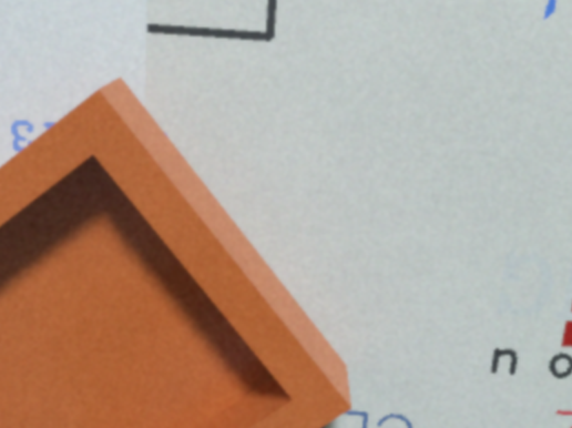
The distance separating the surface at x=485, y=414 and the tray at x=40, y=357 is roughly 9.2 cm.
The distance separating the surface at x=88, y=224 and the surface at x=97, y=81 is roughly 2.7 cm.
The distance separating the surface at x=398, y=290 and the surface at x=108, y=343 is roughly 5.9 cm.
